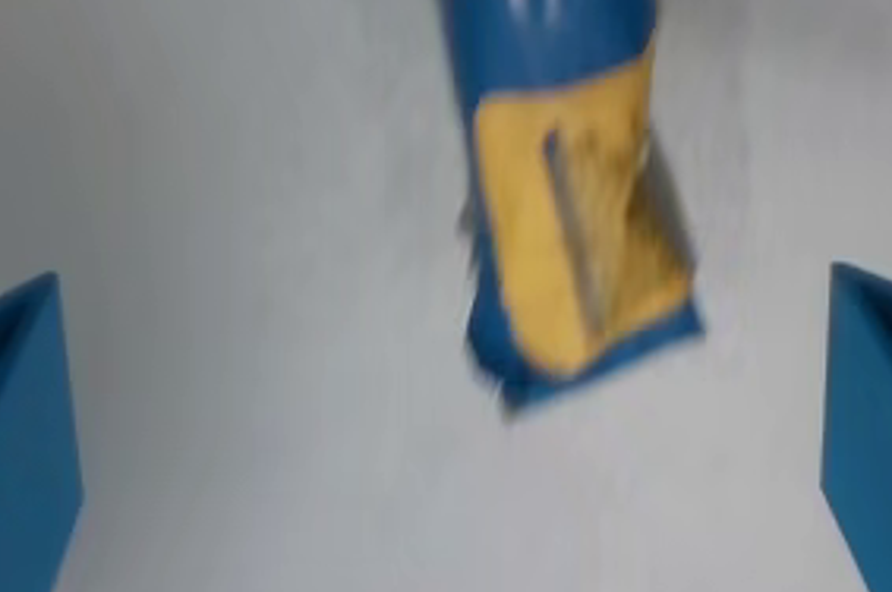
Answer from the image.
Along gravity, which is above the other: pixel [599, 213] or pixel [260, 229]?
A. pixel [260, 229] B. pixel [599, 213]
B. pixel [599, 213]
